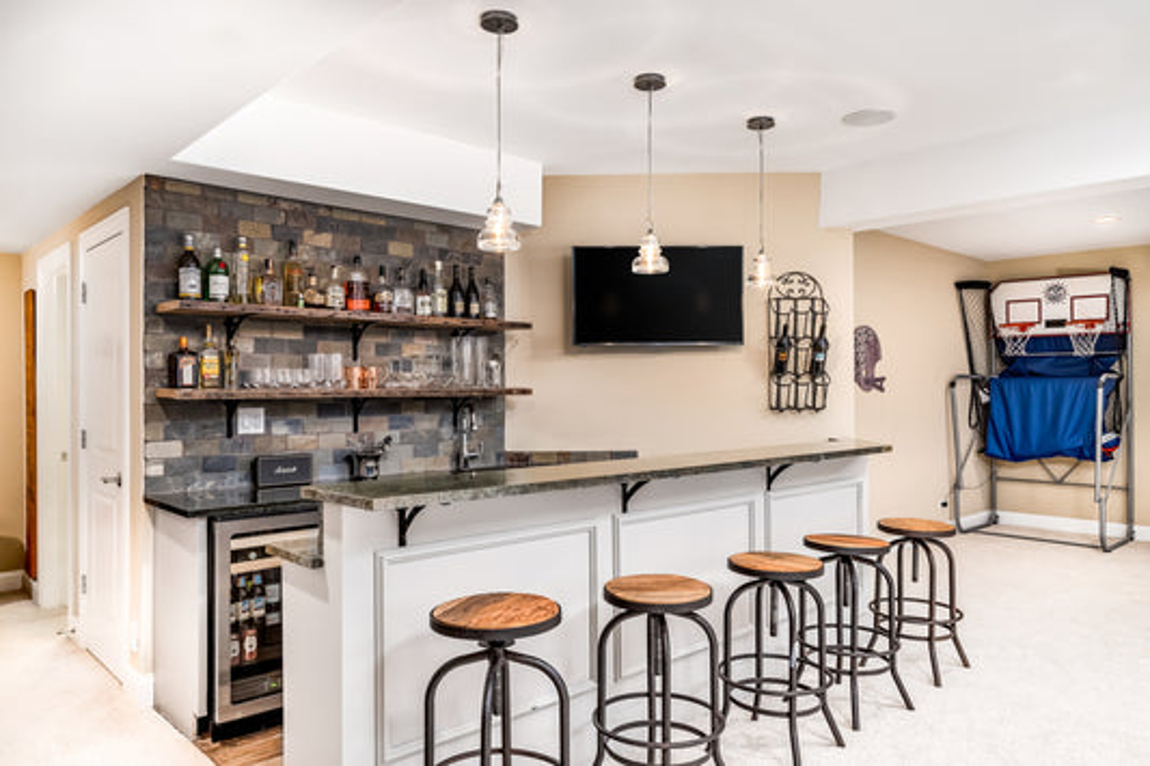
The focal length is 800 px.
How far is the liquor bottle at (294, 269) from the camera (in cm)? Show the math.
Edges: (294, 240), (293, 307)
Physical size ≈ 31.6 cm
Size in pixels = √((294 − 293)² + (307 − 240)²) = 67 px
Depth = focal length × physical size ÷ size in pixels = 800 × 31.6 ÷ 67 = 377.3 cm
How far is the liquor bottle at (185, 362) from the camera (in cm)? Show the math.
Edges: (183, 335), (183, 389)
Physical size ≈ 22.9 cm
Size in pixels = 389 − 335 = 54 px
Depth = focal length × physical size ÷ size in pixels = 800 × 22.9 ÷ 54 = 339.3 cm
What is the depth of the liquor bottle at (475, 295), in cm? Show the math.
Edges: (472, 266), (475, 318)
Physical size ≈ 29.0 cm
Size in pixels = √((475 − 472)² + (318 − 266)²) = 52 px
Depth = focal length × physical size ÷ size in pixels = 800 × 29.0 ÷ 52 = 446.2 cm
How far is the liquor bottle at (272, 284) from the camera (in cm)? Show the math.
Edges: (271, 258), (271, 305)
Physical size ≈ 21.6 cm
Size in pixels = 305 − 258 = 47 px
Depth = focal length × physical size ÷ size in pixels = 800 × 21.6 ÷ 47 = 367.7 cm
